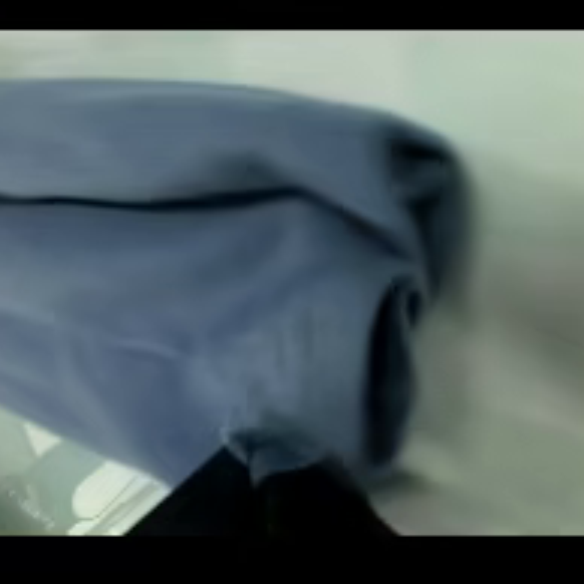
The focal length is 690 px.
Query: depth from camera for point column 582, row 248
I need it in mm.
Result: Approx. 127 mm.
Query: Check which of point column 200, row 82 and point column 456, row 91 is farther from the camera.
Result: Point column 200, row 82.
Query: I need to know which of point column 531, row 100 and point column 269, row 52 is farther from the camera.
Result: Point column 269, row 52.
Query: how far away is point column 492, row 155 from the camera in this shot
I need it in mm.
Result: Approx. 131 mm.
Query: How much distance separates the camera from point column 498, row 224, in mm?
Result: Approx. 137 mm.
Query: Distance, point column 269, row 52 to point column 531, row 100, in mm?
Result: Approx. 58 mm.
